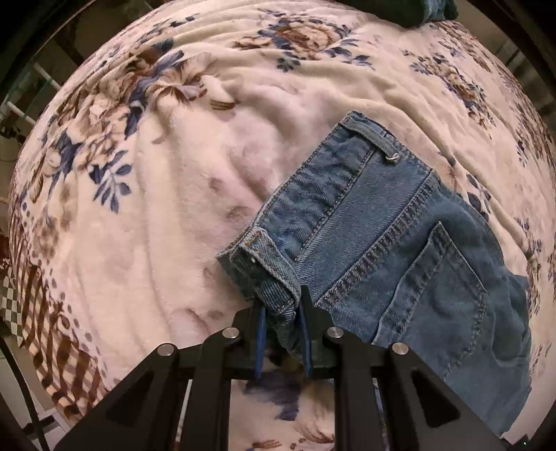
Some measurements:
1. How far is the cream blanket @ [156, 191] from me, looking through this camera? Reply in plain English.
Looking through the camera, the cream blanket @ [156, 191] is about 16.0cm away.
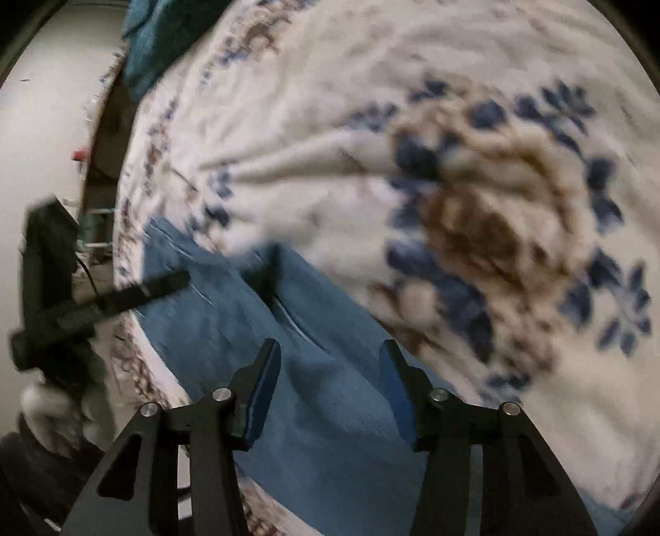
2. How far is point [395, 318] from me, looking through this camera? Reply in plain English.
Looking through the camera, point [395, 318] is about 14.9cm away.
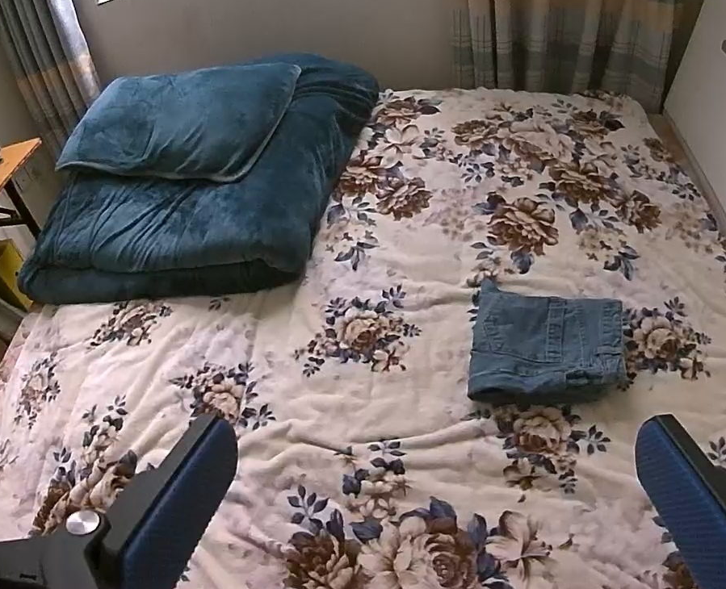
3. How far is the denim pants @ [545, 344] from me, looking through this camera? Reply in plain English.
Looking through the camera, the denim pants @ [545, 344] is about 81.1cm away.
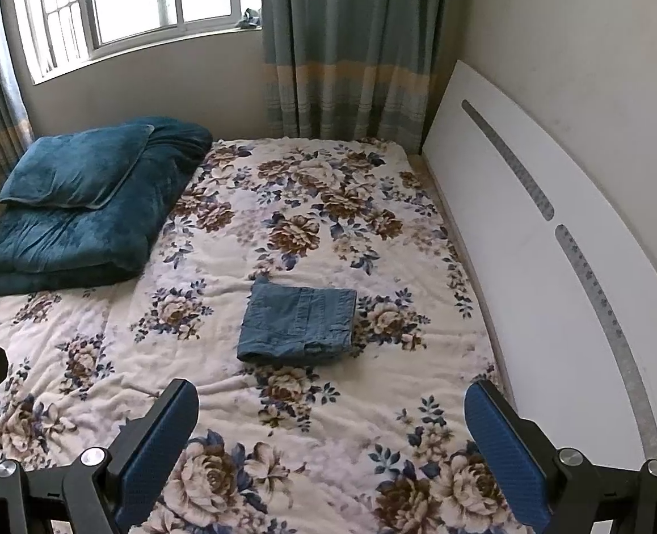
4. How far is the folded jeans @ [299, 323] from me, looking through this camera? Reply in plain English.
Looking through the camera, the folded jeans @ [299, 323] is about 82.1cm away.
